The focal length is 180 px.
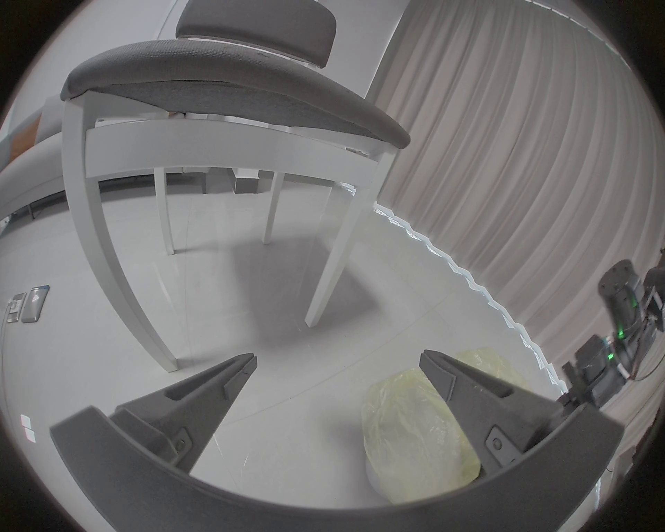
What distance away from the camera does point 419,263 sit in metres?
0.991

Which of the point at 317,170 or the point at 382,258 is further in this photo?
the point at 382,258

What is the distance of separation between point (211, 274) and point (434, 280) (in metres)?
1.007

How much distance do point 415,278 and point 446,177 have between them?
0.885 meters

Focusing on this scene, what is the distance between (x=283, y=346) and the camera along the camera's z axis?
0.384 m

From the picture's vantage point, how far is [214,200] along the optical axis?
785mm

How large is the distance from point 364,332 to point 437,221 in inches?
46.91

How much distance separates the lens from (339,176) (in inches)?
8.15

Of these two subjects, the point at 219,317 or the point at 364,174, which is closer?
the point at 364,174

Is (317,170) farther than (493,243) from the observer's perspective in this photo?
No

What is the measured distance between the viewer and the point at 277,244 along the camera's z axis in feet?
2.220

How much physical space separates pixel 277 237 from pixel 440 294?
80.3 cm

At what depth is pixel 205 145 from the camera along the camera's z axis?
10.6cm

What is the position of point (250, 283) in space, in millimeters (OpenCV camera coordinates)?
(-239, 46, 491)

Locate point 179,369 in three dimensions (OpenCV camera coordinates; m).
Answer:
(-0.302, 0.200, 0.256)

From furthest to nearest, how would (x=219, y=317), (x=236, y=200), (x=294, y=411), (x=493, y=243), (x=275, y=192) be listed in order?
1. (x=493, y=243)
2. (x=236, y=200)
3. (x=275, y=192)
4. (x=219, y=317)
5. (x=294, y=411)

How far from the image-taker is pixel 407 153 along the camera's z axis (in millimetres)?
1313

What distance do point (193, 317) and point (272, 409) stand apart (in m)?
0.271

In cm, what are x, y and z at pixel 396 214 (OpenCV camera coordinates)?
(56.0, -47.0, 151.0)

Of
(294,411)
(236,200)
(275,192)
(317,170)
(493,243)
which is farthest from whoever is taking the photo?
(493,243)

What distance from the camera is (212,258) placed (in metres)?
0.507

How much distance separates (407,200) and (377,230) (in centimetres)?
52.3

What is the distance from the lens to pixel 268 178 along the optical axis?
1315 millimetres
